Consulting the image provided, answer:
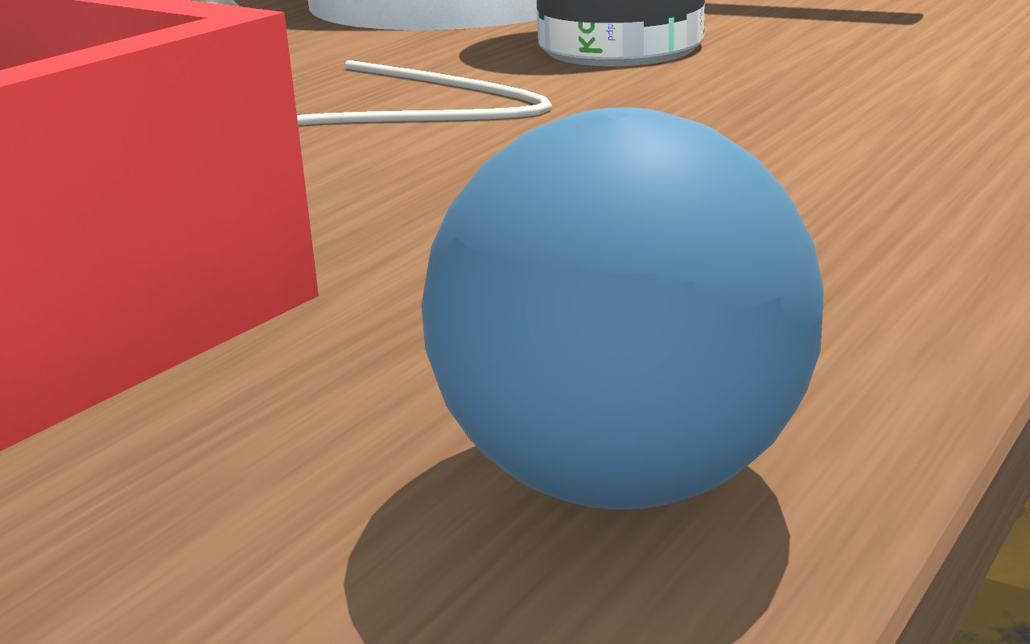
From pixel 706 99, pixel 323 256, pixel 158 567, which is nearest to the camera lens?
pixel 158 567

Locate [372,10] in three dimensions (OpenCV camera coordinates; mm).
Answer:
(-70, -154, 645)

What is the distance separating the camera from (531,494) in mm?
253

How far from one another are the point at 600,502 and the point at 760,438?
3.0cm

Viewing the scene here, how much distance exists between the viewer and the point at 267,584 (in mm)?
230

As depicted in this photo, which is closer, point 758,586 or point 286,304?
point 758,586

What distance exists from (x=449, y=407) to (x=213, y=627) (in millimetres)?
55

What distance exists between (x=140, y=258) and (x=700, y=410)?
0.482ft

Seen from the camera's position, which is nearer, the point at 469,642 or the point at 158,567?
the point at 469,642

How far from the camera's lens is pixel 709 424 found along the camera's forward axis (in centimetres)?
21.2

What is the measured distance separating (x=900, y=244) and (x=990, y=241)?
2.5 cm

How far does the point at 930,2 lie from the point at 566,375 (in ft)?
1.657

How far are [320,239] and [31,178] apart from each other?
123 mm

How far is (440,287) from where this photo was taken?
22.4 centimetres

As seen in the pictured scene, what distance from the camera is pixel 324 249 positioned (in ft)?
1.236

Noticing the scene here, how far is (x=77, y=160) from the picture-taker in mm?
278

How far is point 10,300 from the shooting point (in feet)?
0.892

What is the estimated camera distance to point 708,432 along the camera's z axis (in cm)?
21.3

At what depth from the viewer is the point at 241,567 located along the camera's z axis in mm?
235

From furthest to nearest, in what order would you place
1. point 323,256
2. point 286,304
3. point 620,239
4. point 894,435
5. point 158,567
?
point 323,256, point 286,304, point 894,435, point 158,567, point 620,239

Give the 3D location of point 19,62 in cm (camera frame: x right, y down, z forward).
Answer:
(-14.0, -7.4, 36.9)

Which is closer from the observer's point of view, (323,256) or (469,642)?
(469,642)

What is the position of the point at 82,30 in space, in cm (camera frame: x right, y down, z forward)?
(-11.5, -7.7, 34.5)
